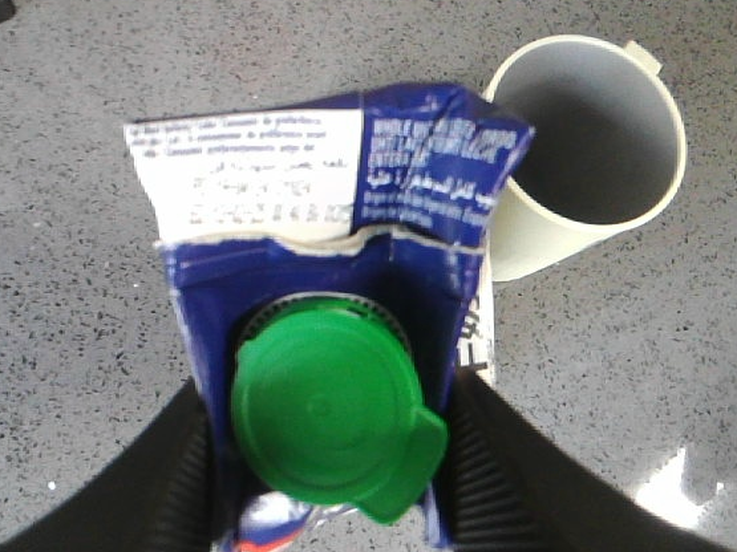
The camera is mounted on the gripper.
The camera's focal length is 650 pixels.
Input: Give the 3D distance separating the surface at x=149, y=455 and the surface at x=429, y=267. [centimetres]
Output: 4.9
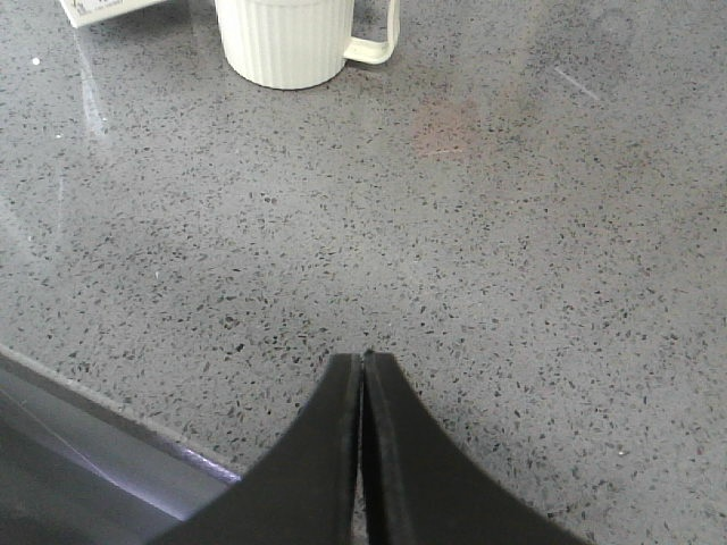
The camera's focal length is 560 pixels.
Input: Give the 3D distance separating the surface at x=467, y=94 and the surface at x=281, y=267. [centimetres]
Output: 16.4
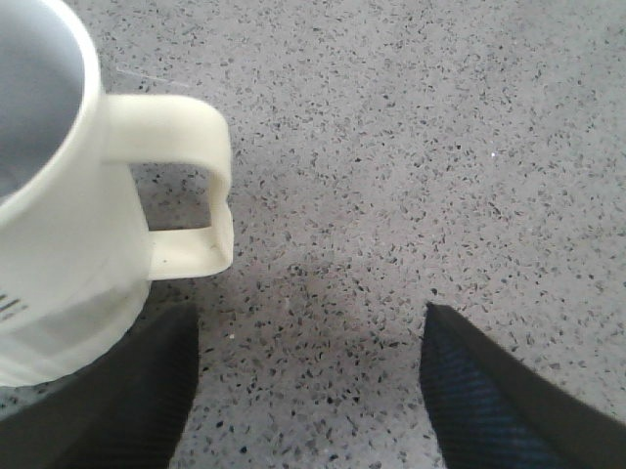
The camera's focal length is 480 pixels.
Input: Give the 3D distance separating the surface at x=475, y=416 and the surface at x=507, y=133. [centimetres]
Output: 18.1
